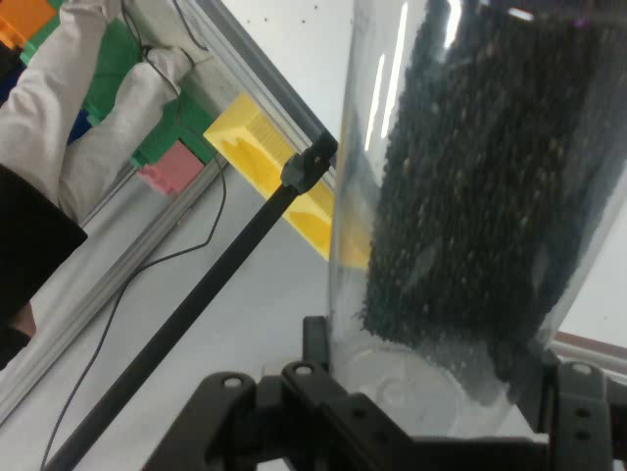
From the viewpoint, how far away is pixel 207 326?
165.7 cm

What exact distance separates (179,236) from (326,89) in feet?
6.35

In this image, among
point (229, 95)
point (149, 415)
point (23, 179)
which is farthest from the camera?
point (229, 95)

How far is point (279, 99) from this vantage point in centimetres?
71.1

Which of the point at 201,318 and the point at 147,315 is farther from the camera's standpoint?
the point at 147,315

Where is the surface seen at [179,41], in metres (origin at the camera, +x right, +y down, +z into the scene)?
(-0.491, -0.713, 2.192)

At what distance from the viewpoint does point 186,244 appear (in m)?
2.27

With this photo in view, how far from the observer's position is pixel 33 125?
178.3 cm

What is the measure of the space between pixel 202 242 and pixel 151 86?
23.08 inches

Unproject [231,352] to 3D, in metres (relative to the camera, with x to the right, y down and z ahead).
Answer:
(-0.204, 0.293, 1.485)

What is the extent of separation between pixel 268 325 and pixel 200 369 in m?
0.23

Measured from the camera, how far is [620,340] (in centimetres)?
55.1

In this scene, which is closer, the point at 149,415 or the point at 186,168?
the point at 149,415

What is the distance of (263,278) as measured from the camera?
1632 mm

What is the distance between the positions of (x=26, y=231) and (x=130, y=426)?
631mm

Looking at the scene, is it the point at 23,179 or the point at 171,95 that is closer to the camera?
the point at 23,179

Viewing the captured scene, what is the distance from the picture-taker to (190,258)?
2.18 meters

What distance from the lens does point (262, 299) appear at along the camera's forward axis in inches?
61.46

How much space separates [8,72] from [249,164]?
208.0 cm

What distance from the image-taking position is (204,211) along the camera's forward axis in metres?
2.39

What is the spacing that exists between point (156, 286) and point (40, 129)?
0.69 meters

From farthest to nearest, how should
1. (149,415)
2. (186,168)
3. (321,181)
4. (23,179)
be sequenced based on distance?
(186,168) → (23,179) → (149,415) → (321,181)

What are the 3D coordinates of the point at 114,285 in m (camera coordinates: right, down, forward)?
(-0.780, 0.193, 2.333)
